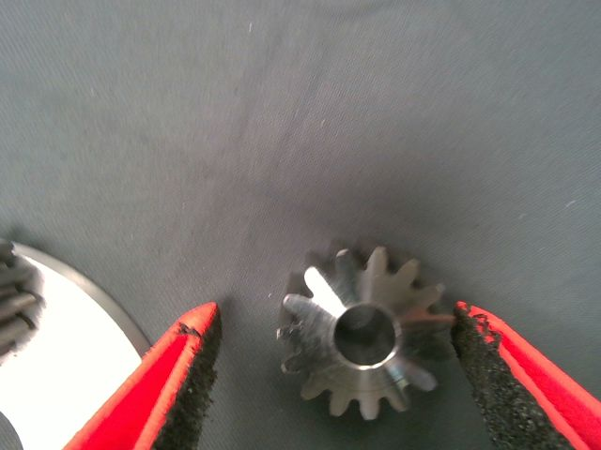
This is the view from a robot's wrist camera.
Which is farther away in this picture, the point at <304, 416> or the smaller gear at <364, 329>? The point at <304, 416>.
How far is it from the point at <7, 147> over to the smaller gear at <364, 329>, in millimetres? 114mm.
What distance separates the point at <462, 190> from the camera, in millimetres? 107mm.
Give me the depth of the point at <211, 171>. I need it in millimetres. 107mm.
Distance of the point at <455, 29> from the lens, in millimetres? 102mm.
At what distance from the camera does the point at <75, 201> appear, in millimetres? 107mm.
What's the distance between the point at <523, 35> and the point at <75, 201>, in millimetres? 139mm.
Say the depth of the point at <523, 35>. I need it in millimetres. 102mm.
